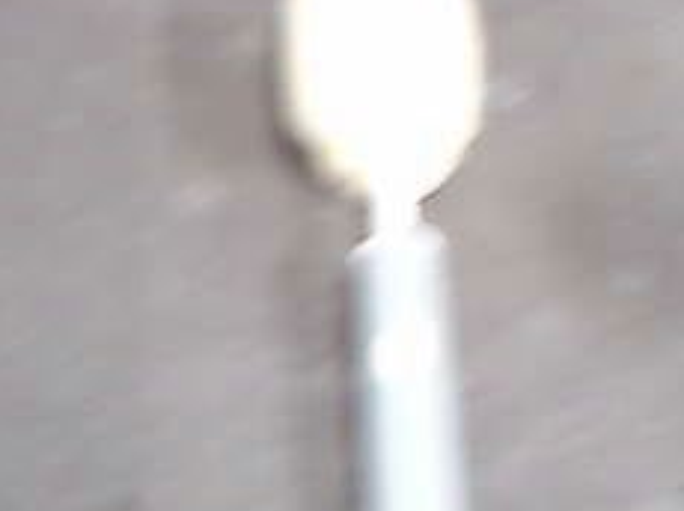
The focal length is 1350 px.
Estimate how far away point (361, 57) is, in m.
0.374
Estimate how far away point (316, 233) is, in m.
0.377
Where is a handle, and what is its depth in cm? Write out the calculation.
Position in the image: (414, 491)
Edge pixels: (357, 442), (461, 438)
Span in the image = sqrt((461 - 357)^2 + (442 - 438)^2) = 104 px
Real span ≈ 2.5 cm
Distance = focal length * real span / span in the image = 1350 * 2.5 / 104 = 32.5 cm
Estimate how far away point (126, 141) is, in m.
0.382
